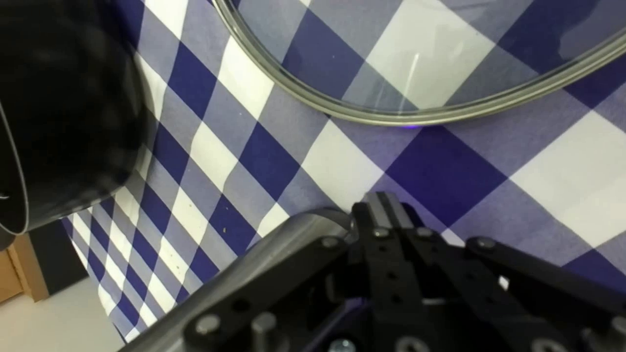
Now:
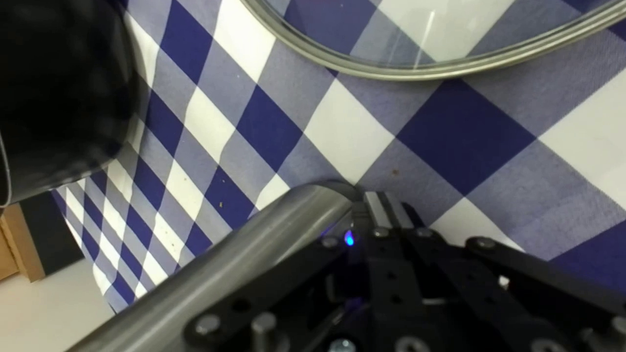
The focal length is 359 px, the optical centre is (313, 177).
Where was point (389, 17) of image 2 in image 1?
[375, 68]
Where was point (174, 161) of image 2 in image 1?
[180, 188]
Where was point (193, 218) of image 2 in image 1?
[198, 242]
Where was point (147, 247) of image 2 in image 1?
[153, 269]
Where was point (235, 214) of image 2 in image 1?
[238, 240]
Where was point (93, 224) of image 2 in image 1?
[100, 246]
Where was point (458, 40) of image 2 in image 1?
[436, 91]
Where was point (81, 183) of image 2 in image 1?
[90, 209]
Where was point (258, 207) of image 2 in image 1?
[260, 234]
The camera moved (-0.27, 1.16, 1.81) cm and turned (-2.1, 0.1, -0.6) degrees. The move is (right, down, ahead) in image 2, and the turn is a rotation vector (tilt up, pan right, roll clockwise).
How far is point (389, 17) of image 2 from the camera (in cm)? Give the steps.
Match in image 1: (375, 68)
Lens distortion: small
Corrected for the turn = (375, 68) rotated by (2.1, -0.1, 0.6) degrees = (376, 54)
Parallax in y = 54 - 17 = 37 px
Pixels from centre = 54 - 177 = -123 px
Depth = (focal length * move down - pixels from centre * move ahead) / parallax = (359 * 1.16 - (-123) * 1.81) / 37 = (416.44 - (-222.63)) / 37 = 639.07 / 37 = 17.3 cm
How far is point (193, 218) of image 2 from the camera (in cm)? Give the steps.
Match in image 1: (198, 242)
Lens distortion: small
Corrected for the turn = (198, 242) rotated by (2.1, -0.1, 0.6) degrees = (197, 227)
Parallax in y = 227 - 218 = 9 px, too small to triangulate
Depth ~ 33.9 cm
